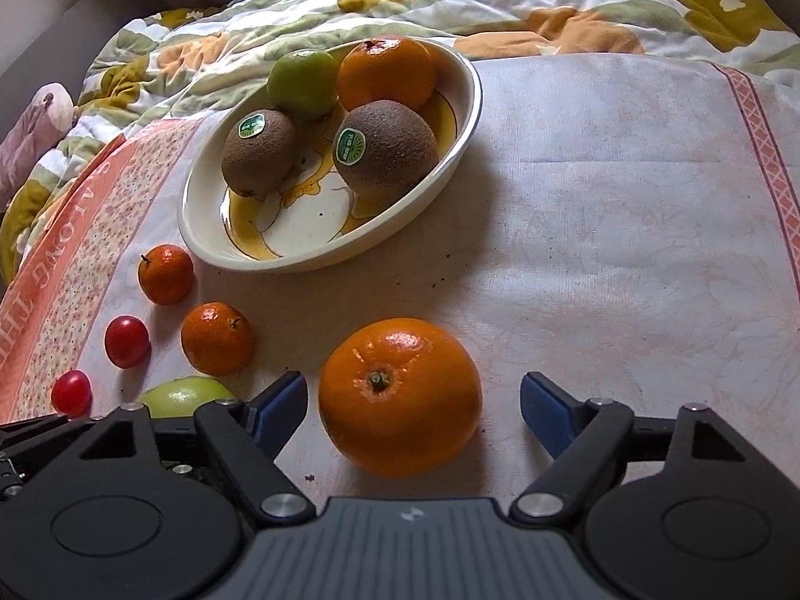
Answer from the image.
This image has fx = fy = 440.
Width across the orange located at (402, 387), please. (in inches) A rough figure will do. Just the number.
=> 2
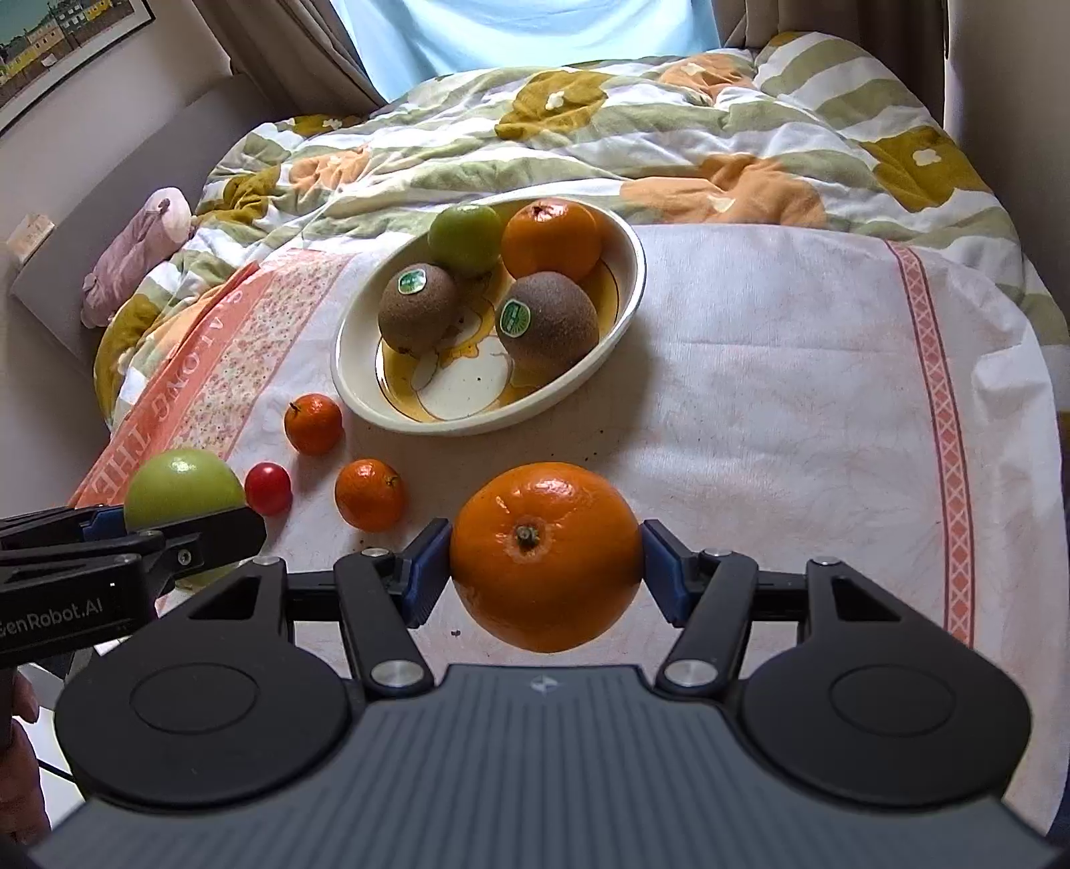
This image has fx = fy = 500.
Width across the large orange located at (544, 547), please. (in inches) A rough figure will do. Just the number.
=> 2
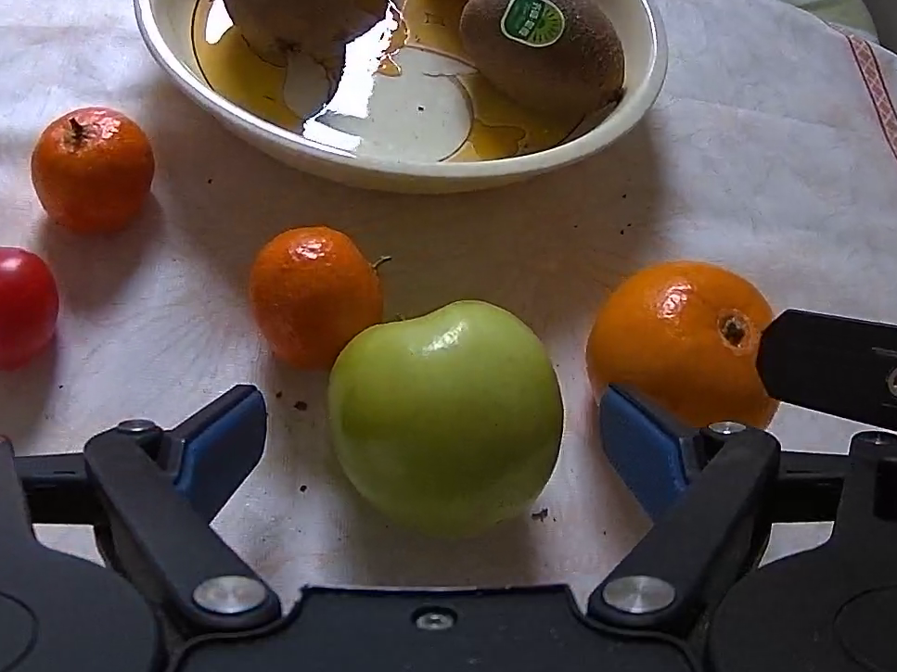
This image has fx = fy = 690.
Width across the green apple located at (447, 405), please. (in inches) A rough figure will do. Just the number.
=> 2
